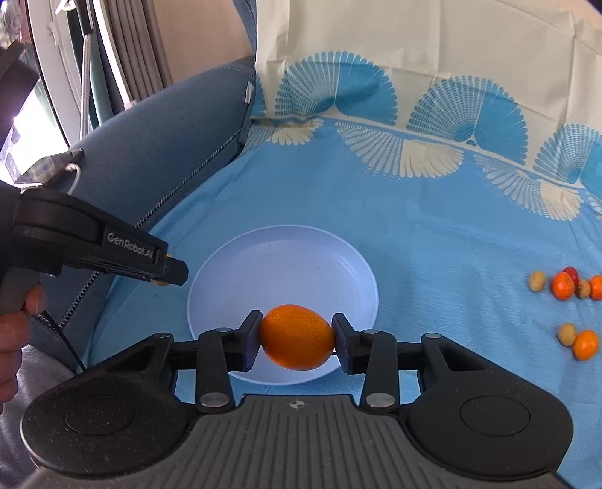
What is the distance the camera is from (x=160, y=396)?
0.179ft

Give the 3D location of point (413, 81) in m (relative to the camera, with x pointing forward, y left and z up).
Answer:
(0.445, -0.226, 0.336)

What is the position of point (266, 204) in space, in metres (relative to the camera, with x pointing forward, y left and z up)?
(0.417, 0.049, 0.072)

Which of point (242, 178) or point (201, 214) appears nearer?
point (201, 214)

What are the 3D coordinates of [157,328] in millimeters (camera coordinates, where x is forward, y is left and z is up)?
(288, 163, -88)

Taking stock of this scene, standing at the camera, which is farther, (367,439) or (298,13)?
(298,13)

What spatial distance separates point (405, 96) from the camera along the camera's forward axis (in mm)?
472

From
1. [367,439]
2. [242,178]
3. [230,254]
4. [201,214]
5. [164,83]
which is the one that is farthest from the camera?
[164,83]

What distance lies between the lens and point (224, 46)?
2.275ft

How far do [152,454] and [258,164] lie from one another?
19.36 inches

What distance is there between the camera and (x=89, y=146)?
11.93 inches

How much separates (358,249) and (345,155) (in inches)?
8.39

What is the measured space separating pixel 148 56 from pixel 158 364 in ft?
3.48

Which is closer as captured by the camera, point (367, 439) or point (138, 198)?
point (367, 439)

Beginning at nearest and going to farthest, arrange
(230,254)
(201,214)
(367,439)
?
(367,439), (230,254), (201,214)

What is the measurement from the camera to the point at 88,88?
0.50 meters

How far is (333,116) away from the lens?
54.5 cm

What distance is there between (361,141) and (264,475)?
53.9 cm

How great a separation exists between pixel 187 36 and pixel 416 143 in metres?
0.82

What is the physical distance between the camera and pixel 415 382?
8.20 inches

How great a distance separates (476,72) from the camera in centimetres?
38.4

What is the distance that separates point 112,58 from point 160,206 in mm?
572

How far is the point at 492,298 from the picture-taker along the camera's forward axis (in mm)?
276
